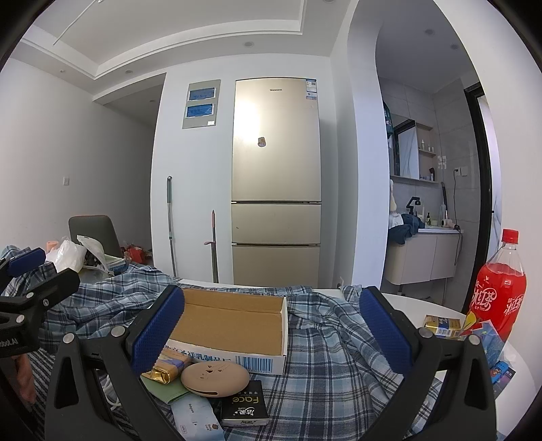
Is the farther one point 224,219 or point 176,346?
point 224,219

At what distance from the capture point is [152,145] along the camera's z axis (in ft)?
10.608

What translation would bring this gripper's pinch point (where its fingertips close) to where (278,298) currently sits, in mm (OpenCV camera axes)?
(16, 113, 284)

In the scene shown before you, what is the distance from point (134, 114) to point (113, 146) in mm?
664

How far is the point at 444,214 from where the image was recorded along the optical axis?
1.459 m

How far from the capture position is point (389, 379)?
0.543 ft

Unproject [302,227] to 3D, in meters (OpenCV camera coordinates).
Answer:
(0.187, 0.003, 1.193)

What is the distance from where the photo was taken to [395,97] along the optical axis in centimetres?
150.3

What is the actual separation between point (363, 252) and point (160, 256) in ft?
5.709

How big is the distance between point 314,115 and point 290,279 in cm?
100.9

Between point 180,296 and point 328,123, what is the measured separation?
186.2 centimetres

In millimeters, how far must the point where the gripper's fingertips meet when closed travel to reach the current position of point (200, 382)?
159

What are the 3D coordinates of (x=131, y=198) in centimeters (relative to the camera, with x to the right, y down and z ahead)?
(-225.3, -45.8, 282.3)

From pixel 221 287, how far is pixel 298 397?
378 mm

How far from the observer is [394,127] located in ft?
5.133

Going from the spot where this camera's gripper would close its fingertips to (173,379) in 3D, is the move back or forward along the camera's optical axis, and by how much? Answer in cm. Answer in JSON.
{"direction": "forward", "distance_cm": 4.7}

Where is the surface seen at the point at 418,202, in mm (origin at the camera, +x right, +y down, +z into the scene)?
(1242, -199, 1410)

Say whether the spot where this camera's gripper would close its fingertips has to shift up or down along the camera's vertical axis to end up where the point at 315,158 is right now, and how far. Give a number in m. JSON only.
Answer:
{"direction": "up", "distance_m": 0.431}

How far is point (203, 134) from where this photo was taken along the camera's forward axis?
165.2cm

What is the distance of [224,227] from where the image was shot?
173.0 cm

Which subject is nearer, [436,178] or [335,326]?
[335,326]

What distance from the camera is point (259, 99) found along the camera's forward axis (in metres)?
1.116

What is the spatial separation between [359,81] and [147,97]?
8.526ft

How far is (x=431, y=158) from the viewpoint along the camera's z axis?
1543 mm

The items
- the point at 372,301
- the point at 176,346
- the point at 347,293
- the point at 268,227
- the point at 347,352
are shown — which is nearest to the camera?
the point at 372,301

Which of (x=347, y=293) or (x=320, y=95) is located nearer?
(x=347, y=293)

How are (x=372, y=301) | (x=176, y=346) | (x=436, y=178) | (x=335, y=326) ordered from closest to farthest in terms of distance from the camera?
(x=372, y=301)
(x=176, y=346)
(x=335, y=326)
(x=436, y=178)
